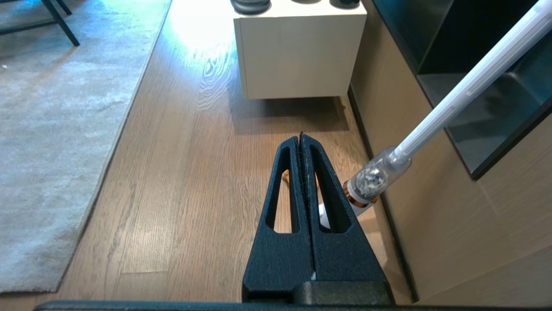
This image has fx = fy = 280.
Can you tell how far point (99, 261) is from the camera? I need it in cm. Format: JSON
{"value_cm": 76.2}
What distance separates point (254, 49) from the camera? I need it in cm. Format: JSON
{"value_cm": 85.3}
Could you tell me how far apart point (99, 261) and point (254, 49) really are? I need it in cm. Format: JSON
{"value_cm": 75.8}
